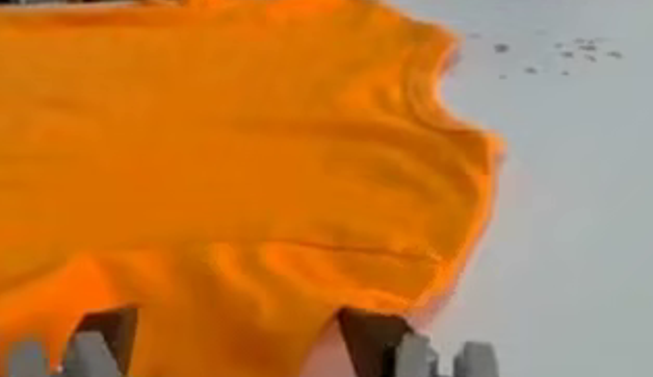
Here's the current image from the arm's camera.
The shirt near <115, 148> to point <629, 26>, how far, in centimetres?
~38cm
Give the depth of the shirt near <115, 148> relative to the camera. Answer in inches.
~15in
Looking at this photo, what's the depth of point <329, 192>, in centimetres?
~34cm
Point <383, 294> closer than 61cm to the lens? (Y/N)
Y
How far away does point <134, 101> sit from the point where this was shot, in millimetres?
~437mm
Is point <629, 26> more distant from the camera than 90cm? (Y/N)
N
